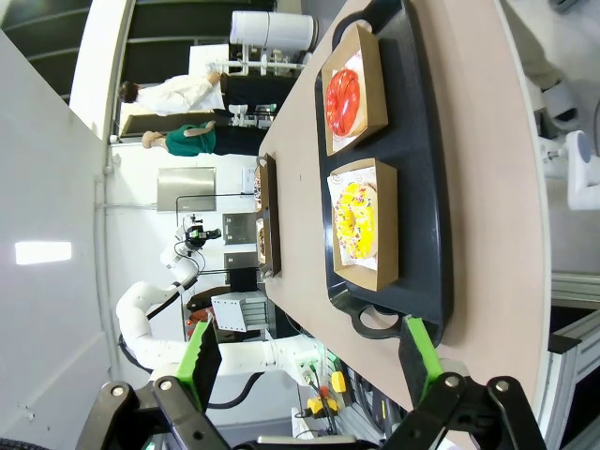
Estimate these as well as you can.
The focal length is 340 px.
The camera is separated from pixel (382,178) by 36.1 centimeters.
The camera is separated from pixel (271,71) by 322.7 centimeters.
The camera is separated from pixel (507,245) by 22.7 centimeters.
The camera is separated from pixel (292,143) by 81.7 centimeters.
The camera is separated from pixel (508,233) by 22.6 centimeters.
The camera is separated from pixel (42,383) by 206.5 centimeters.
